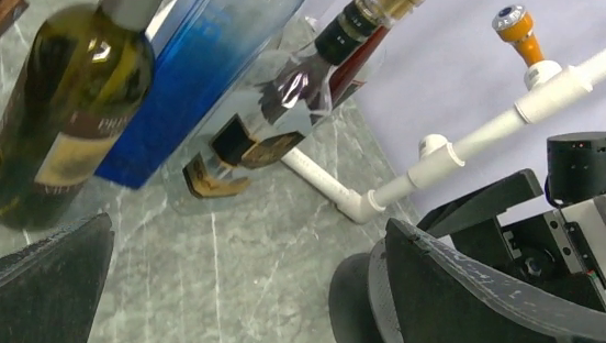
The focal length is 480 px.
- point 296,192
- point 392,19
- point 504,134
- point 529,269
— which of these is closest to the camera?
point 529,269

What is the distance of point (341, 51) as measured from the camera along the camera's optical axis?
36.4cm

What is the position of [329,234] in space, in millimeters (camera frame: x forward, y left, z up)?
(633, -34, -84)

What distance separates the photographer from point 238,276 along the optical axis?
499 millimetres

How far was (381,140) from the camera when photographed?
0.899m

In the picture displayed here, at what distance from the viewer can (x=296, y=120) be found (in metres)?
0.399

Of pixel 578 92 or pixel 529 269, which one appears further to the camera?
pixel 578 92

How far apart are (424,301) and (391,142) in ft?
2.588

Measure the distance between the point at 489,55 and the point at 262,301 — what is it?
21.12 inches

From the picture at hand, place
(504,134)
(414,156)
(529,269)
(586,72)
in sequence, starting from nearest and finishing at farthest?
(529,269) → (586,72) → (504,134) → (414,156)

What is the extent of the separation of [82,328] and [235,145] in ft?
0.972

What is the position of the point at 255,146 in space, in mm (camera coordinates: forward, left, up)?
(406, 42, 21)

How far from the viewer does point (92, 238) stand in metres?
0.129

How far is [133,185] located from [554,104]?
44.0 cm

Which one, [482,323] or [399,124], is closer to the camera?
[482,323]

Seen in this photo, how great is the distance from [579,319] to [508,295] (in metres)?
0.014

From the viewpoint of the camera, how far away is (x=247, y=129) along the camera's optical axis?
0.401 metres

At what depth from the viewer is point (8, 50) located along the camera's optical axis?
0.454 meters

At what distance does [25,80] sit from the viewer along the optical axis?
274 mm

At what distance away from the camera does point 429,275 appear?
110 millimetres

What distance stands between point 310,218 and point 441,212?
24.6 centimetres

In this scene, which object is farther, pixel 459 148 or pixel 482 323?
pixel 459 148

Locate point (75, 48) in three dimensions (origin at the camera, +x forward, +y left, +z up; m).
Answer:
(0.256, 0.128, 0.069)
